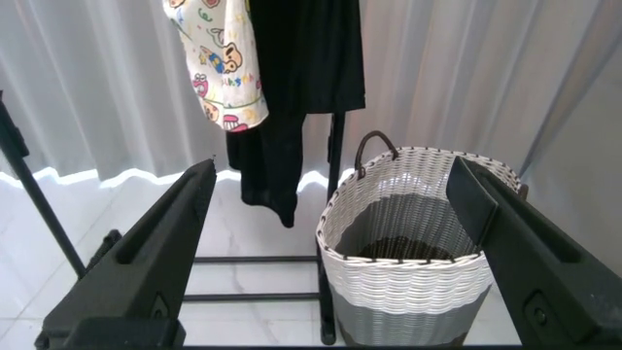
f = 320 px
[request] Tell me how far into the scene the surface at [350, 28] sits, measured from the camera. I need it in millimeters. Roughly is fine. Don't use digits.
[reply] four hundred nineteen millimetres
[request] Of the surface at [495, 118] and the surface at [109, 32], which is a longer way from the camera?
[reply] the surface at [495, 118]
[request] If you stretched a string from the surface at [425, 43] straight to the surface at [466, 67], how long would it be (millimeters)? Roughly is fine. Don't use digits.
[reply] one hundred eighty-seven millimetres
